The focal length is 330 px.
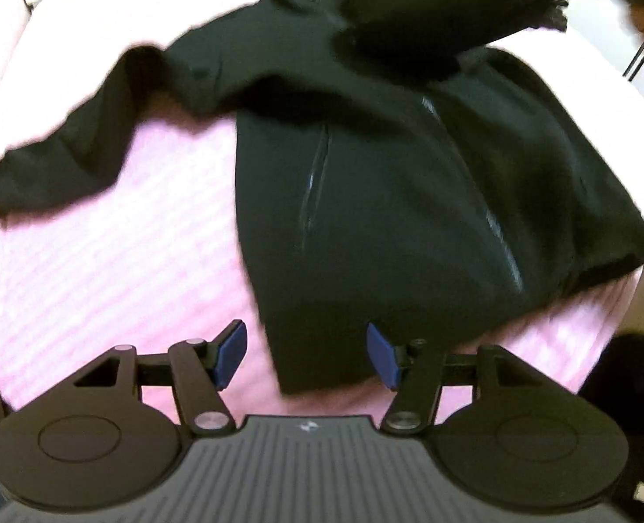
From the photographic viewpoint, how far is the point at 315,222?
0.868 ft

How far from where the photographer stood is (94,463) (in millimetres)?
42

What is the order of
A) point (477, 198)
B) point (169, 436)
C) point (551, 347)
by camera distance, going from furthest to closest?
point (477, 198) > point (551, 347) > point (169, 436)

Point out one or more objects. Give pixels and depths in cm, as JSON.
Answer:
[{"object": "pink ribbed bed cover", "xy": [108, 257], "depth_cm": 24.8}, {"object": "black zip-front knit jacket", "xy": [401, 196], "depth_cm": 27.7}]

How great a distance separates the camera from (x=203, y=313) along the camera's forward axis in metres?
0.239

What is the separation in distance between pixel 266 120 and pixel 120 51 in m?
0.341

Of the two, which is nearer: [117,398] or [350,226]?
[117,398]

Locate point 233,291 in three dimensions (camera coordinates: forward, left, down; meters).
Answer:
(0.246, 0.068, 0.024)

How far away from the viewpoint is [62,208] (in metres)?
0.266

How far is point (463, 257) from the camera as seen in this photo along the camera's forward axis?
25.6 cm

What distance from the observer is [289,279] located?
0.249 meters

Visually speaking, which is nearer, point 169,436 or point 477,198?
point 169,436

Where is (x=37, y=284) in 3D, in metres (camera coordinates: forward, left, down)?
(0.234, 0.286, 0.024)

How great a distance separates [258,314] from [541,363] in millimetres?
244

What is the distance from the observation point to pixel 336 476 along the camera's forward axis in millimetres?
50

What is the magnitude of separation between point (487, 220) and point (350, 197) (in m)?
0.131

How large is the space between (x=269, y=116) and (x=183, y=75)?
114 mm

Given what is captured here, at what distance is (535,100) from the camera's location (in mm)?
349
